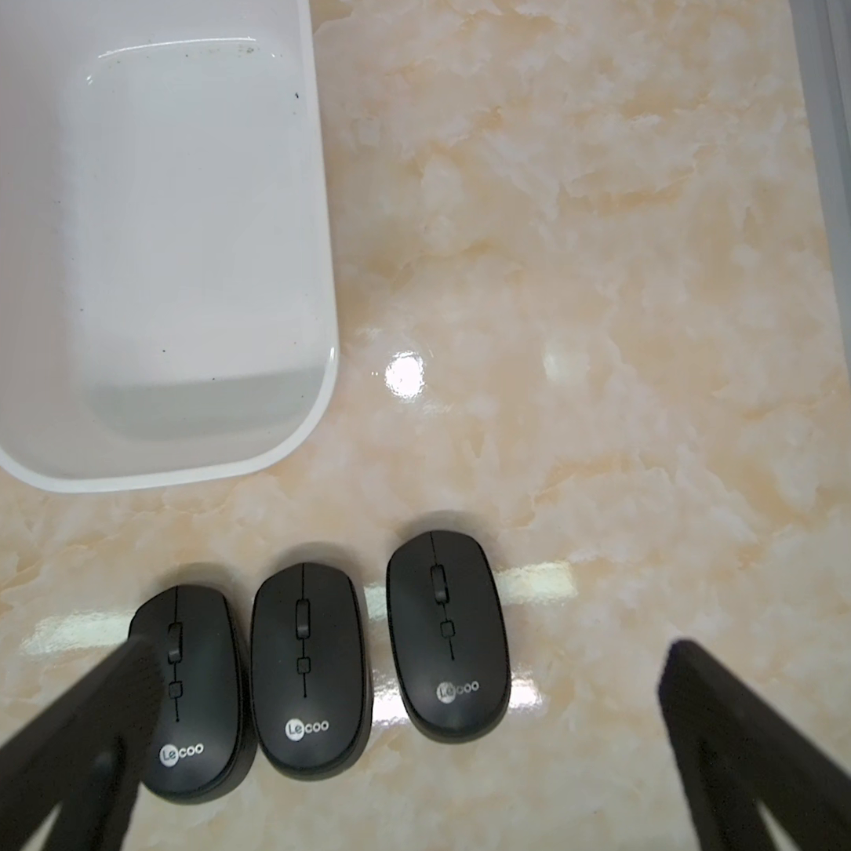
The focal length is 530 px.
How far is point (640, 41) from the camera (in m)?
0.317
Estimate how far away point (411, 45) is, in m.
0.314
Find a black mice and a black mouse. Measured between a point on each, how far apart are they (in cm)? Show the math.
Black mice: pixel (445, 620), depth ≈ 26.0 cm
Black mouse: pixel (200, 751), depth ≈ 24.9 cm
Gap across the image ≈ 12.9 cm
Depth gap = 26.0 - 24.9 = 1.1 cm
Distance = √(gap across the image² + depth gap²) = √(12.9² + 1.1²) = 12.9 cm
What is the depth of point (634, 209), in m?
0.309
